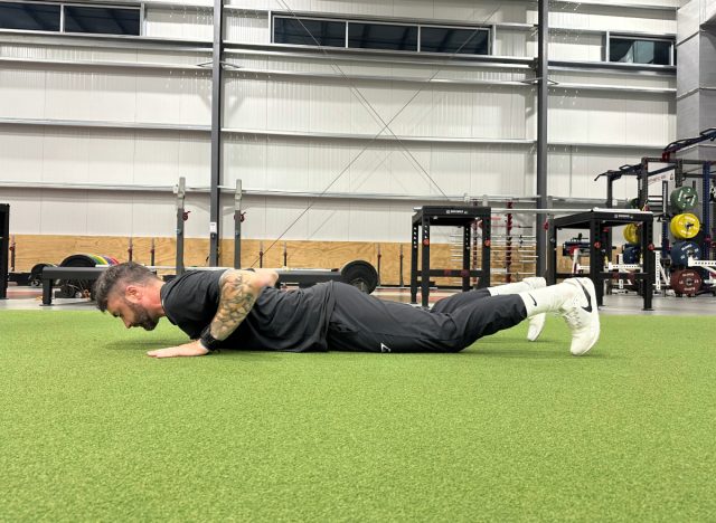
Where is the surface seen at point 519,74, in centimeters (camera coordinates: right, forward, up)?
(334, 1105, 388)

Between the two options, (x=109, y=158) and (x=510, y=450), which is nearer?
(x=510, y=450)

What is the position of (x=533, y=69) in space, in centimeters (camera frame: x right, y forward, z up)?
(362, 1103, 396)

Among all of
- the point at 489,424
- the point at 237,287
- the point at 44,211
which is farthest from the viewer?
the point at 44,211

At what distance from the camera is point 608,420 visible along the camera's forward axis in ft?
4.76

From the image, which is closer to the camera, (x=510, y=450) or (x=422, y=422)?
(x=510, y=450)

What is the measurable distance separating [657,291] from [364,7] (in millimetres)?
7988

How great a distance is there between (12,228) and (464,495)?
11.4m

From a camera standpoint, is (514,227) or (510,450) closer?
(510,450)

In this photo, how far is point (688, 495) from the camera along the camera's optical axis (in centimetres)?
95

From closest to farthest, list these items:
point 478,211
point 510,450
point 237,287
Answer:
point 510,450 < point 237,287 < point 478,211

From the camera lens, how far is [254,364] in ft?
7.36

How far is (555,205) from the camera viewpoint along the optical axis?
36.6 ft

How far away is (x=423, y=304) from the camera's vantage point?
227 inches

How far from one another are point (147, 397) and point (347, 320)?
3.16 feet

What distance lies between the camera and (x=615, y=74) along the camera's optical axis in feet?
36.7

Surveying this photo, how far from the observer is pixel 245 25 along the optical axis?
34.8 ft

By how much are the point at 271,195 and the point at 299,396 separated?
360 inches

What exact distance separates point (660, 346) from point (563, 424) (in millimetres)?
2043

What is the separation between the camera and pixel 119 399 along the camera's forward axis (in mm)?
1627

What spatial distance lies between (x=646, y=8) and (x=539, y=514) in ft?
43.5

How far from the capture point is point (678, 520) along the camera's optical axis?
86cm

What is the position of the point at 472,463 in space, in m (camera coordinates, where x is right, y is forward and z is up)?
(0.24, 1.10, -0.42)
